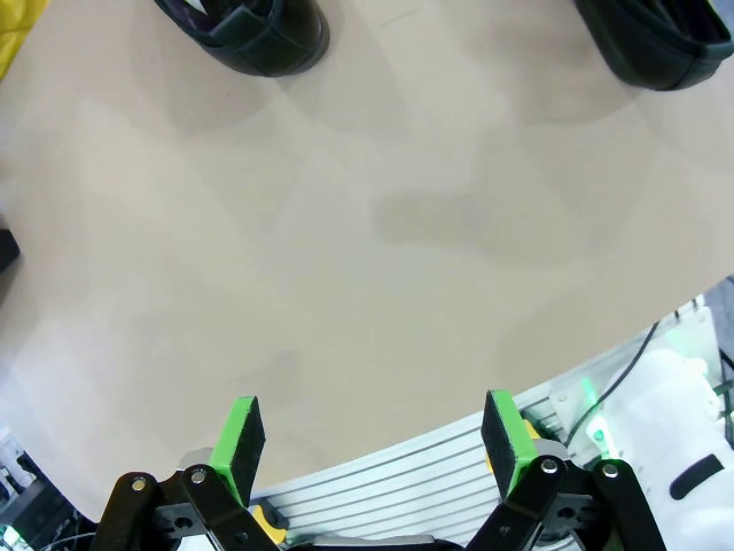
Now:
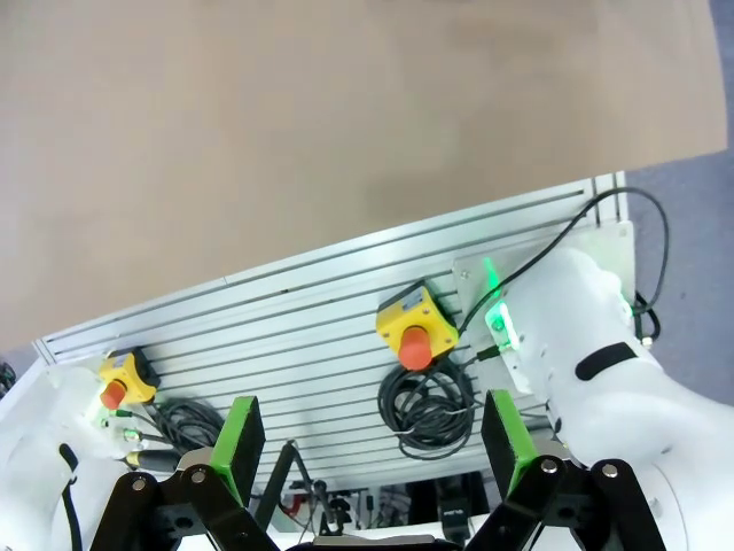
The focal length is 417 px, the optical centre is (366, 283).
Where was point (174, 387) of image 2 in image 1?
[303, 526]
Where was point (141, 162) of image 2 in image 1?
[241, 382]
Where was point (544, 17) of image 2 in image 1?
[598, 176]
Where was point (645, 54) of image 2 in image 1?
[701, 174]
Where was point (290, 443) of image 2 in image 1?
out of view
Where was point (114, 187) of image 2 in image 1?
[219, 402]
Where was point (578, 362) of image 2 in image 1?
[672, 481]
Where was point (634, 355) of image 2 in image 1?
[722, 467]
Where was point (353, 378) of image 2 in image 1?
[472, 499]
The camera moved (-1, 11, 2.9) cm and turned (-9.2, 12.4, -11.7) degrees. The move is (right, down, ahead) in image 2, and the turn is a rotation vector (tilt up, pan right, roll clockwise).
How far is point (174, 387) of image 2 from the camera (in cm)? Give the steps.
Same point in image 1: (303, 526)
Lens distortion: too large to triangulate
Depth ≈ 64.8 cm
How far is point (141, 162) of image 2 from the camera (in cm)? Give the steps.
Same point in image 1: (241, 382)
Lens distortion: too large to triangulate
Depth ≈ 32.6 cm
